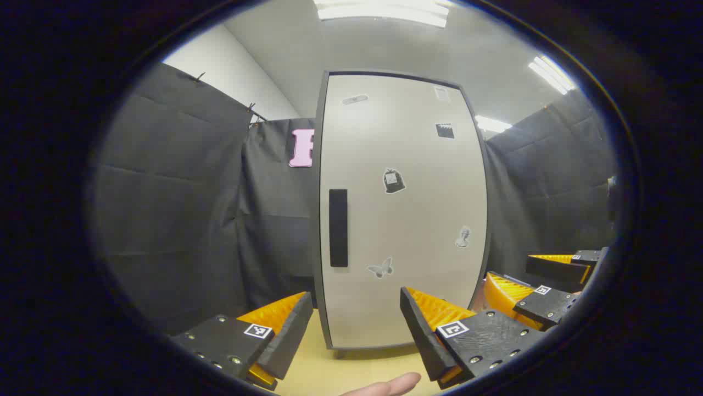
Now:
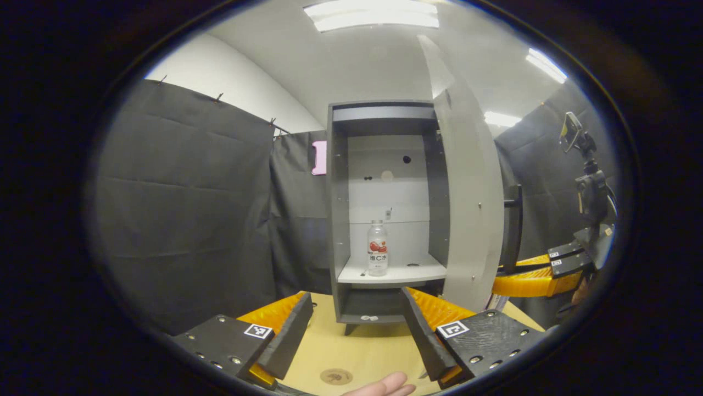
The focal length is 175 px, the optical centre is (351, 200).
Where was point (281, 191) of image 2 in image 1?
[252, 184]
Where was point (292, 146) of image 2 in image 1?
[269, 134]
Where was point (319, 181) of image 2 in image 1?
[298, 174]
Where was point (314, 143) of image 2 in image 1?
[294, 131]
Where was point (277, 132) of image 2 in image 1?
[254, 118]
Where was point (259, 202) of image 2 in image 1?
[226, 196]
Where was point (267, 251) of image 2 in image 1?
[234, 254]
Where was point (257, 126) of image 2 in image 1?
[233, 110]
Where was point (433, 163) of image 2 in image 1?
hidden
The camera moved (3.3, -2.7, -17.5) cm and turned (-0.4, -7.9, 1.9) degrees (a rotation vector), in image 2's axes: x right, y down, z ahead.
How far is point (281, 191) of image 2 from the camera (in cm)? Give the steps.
In image 1: (252, 184)
Lens distortion: too large to triangulate
Depth by eye ≈ 131.5 cm
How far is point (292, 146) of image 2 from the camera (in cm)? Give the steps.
In image 1: (269, 134)
Lens distortion: too large to triangulate
Depth by eye ≈ 141.8 cm
